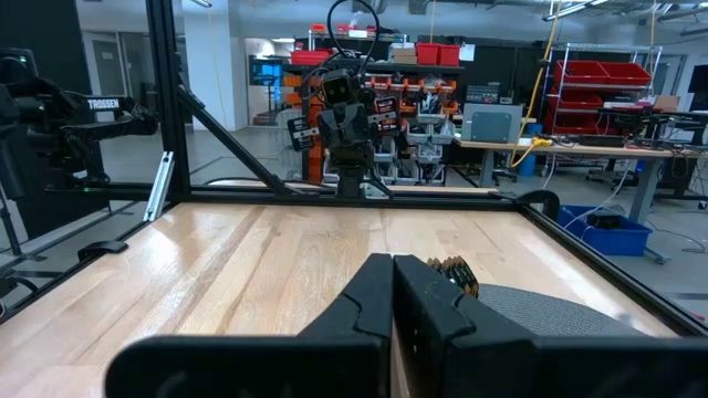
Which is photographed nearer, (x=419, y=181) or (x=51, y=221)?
(x=419, y=181)

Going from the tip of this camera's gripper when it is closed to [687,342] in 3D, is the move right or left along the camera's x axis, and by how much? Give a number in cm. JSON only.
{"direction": "right", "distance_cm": 2.3}

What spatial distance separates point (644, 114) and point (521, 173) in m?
1.166

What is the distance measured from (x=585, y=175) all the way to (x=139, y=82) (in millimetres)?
5432

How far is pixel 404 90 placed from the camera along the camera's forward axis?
2096 mm

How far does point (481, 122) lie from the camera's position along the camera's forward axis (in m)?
2.175

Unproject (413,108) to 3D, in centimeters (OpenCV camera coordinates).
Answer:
(33.6, -55.2, 213.6)

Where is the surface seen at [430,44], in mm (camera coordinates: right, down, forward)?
(430, -908, 2076)

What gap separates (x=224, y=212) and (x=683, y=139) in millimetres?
3429

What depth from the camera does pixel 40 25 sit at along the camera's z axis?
2.244m

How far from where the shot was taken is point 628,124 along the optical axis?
2703 mm

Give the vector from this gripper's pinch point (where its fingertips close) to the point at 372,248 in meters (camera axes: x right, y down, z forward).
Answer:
(0.015, 0.054, 0.465)

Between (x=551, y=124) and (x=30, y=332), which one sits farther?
(x=551, y=124)

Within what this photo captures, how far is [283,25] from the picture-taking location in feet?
14.565

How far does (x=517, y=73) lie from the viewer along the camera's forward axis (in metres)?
3.544

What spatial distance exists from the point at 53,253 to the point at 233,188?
2224 mm

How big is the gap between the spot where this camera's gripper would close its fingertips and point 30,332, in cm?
43.7

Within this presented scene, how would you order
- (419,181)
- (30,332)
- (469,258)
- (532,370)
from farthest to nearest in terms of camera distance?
1. (419,181)
2. (469,258)
3. (30,332)
4. (532,370)

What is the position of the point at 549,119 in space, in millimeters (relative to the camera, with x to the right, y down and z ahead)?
(1939, -829, 3615)

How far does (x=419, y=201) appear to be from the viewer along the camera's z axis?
0.758 meters

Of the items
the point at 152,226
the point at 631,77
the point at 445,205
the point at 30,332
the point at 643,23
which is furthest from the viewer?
the point at 643,23

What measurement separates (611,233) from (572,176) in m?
1.946

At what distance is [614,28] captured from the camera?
4318 mm

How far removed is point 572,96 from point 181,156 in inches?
156.21

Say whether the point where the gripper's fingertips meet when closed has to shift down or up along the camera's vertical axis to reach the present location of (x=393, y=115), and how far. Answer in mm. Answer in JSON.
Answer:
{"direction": "up", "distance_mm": 165}

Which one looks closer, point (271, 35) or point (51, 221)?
point (51, 221)

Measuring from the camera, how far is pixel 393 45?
2094mm
